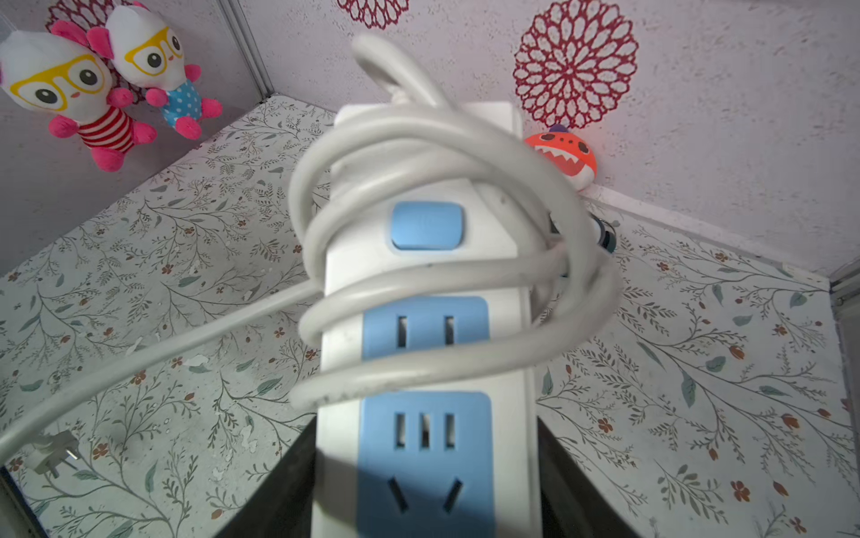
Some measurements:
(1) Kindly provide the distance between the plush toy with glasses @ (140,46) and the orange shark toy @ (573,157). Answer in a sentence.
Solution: The direct distance between the plush toy with glasses @ (140,46) and the orange shark toy @ (573,157) works out to 29.5 in.
